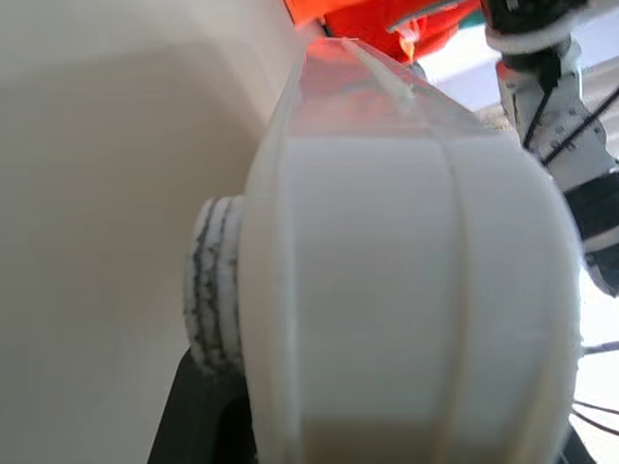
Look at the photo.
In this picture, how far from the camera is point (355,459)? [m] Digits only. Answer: 0.060
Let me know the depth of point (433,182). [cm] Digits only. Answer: 6.1
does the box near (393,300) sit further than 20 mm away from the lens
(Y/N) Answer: Y.
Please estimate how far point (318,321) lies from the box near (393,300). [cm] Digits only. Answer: 1.0
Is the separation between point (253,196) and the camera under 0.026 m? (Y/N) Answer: N.
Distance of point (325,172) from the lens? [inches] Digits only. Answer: 2.4
